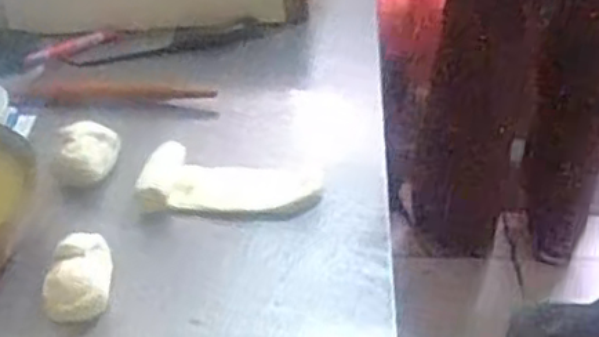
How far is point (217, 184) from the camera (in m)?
0.912
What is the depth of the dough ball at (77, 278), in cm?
80.6
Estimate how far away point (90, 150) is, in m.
0.949
